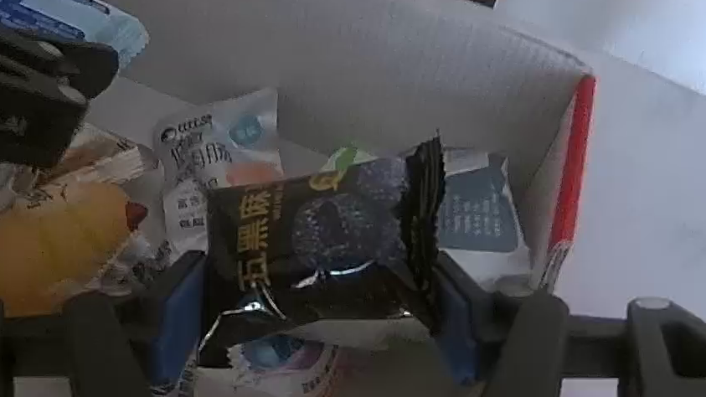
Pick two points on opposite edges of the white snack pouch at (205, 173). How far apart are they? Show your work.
Actual size ~ 5.8 cm
Endpoints: (165, 179), (280, 163)
Size in the image = sqrt((280 - 165)**2 + (179 - 163)**2) = 116 px
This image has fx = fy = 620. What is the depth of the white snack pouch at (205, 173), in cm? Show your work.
Distance = focal length * actual size / size in the image = 620 * 5.8 / 116 = 31.0 cm
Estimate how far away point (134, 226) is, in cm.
25.6
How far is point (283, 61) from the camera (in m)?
0.302
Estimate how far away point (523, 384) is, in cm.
6.7
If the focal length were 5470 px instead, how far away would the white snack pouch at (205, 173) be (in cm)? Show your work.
Distance = focal length * actual size / size in the image = 5470 * 5.8 / 116 = 273.5 cm
